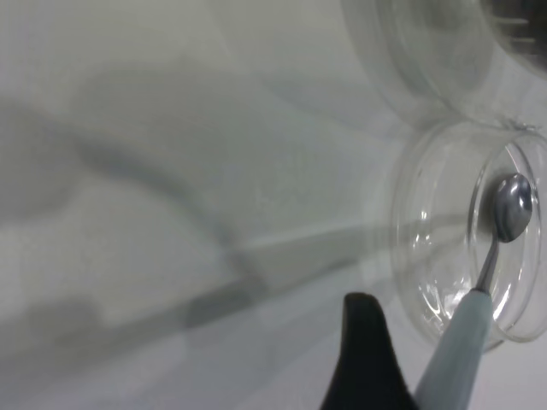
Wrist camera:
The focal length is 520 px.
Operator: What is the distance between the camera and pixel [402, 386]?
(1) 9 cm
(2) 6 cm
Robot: 1
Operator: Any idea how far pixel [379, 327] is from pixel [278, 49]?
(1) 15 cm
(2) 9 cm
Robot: 2
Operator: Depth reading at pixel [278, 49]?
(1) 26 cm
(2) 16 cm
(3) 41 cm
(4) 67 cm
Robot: 2
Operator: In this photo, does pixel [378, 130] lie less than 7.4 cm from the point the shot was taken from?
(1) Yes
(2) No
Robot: 2
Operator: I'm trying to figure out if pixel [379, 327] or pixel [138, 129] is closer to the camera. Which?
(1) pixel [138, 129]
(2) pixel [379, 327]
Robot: 2
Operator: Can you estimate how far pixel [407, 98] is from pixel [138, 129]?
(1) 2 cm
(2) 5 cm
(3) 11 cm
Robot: 3
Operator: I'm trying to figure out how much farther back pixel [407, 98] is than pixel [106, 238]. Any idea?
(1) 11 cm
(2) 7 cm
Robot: 2
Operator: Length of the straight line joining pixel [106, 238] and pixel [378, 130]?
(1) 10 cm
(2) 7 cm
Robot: 1
